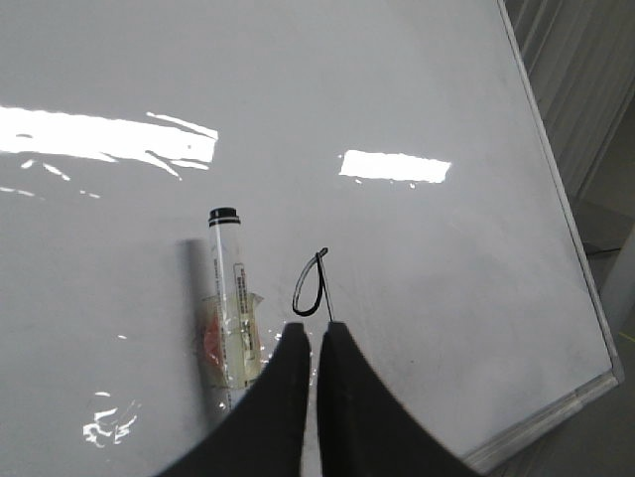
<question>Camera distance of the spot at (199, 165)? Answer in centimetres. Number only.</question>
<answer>26.5</answer>
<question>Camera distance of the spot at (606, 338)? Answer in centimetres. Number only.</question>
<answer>60.5</answer>
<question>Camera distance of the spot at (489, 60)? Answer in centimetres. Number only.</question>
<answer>57.2</answer>
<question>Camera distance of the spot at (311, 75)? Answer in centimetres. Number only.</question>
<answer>35.0</answer>
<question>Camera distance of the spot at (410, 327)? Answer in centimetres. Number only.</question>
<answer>35.5</answer>
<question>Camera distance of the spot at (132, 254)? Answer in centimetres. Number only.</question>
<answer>22.7</answer>
